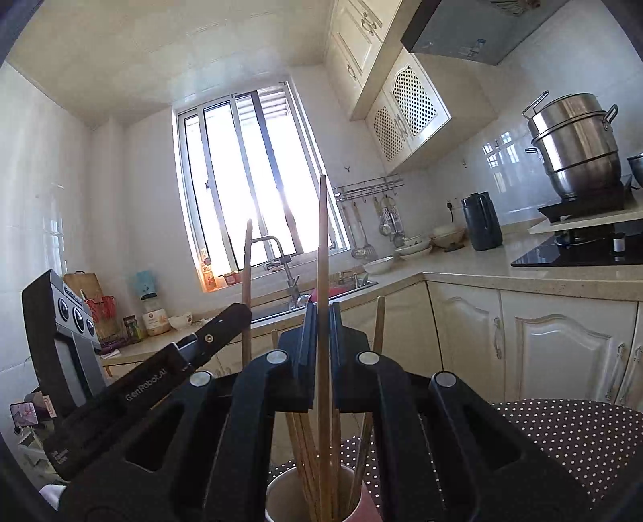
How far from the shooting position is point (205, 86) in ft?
4.479

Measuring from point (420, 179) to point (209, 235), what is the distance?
1.439 meters

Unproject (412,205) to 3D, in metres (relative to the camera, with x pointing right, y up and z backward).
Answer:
(0.580, 0.272, -1.528)

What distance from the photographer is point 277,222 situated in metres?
1.545

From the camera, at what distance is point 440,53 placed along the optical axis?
0.600 meters

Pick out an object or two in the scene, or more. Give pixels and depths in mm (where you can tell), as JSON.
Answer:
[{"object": "brown dotted cloth", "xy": [563, 434]}, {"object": "dark kettle", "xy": [480, 221], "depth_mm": 838}, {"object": "pink cup", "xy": [362, 502]}]

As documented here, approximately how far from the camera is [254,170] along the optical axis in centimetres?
154.5

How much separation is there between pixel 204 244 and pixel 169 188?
17.72 inches

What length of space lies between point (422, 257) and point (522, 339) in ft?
2.773

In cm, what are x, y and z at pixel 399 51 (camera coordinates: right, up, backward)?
(35.8, 91.8, -84.6)

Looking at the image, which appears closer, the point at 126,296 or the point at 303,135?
the point at 126,296

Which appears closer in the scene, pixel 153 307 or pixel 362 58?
pixel 362 58

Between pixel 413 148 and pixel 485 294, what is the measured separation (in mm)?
852

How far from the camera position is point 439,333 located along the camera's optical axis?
0.898m

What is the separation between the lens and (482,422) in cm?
4.5

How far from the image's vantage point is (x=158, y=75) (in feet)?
3.376

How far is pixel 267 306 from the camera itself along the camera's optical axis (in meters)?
1.302
